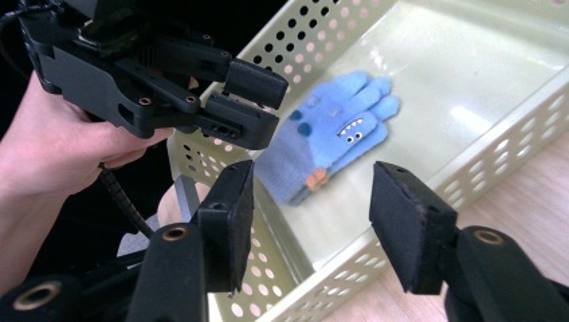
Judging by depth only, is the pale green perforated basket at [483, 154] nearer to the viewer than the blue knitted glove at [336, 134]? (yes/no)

yes

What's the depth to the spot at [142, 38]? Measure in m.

About 0.176 m from the camera.

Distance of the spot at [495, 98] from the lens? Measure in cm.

Around 20.2 cm.

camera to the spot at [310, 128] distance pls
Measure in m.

Roughly 0.258 m.

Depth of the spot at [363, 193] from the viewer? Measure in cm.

23.3 cm, roughly.

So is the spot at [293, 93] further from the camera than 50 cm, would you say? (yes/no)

no

